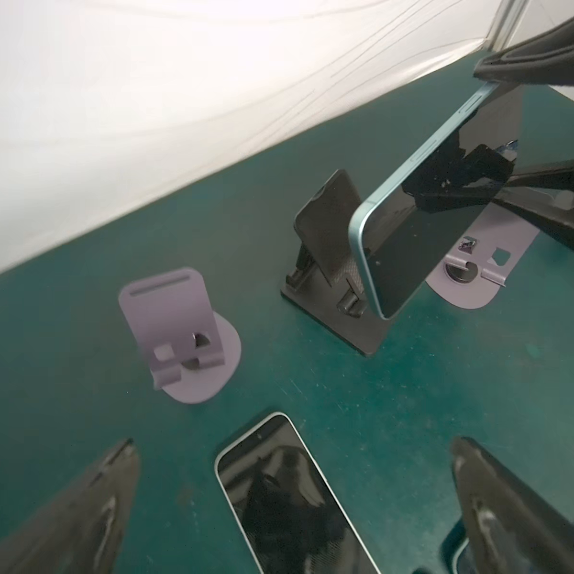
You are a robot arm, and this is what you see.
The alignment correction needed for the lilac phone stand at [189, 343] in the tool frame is 8.1 cm to the left and 7.2 cm down.
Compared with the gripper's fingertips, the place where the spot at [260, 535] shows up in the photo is lower.
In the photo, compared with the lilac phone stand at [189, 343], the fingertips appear lower.
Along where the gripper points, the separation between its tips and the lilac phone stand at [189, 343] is 14.6 cm.
